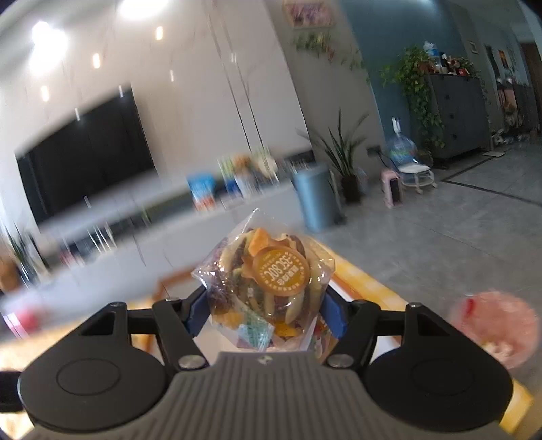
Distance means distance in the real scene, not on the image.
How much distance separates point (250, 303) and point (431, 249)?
1.185 metres

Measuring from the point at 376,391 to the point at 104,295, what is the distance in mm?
1985

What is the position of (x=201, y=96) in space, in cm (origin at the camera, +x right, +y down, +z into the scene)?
(-46.7, -96.1, 160.9)

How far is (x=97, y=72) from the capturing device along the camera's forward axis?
4.379 ft

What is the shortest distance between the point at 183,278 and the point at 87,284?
169.3cm

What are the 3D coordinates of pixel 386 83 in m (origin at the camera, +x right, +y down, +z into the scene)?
(1.075, -1.327, 1.836)

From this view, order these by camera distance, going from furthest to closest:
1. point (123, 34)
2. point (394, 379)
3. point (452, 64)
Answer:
point (452, 64) → point (123, 34) → point (394, 379)

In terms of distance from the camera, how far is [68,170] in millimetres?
1402

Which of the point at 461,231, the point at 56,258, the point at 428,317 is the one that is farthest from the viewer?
the point at 56,258

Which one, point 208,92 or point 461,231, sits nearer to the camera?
point 461,231

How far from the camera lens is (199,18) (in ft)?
4.604

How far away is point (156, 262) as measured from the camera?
5.220 ft

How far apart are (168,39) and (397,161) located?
209.1 centimetres

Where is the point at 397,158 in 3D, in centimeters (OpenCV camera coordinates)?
(110.1, -61.1, 189.3)

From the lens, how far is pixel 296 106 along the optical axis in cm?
178.5

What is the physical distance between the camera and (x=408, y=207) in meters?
1.488

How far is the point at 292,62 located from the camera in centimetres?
170.5

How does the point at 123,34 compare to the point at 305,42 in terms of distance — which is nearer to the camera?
the point at 123,34

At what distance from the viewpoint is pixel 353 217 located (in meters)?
1.623

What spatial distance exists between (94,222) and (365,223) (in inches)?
76.70

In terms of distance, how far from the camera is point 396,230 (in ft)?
4.201

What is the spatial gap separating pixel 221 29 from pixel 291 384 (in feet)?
7.071

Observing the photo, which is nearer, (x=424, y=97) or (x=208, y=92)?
(x=208, y=92)
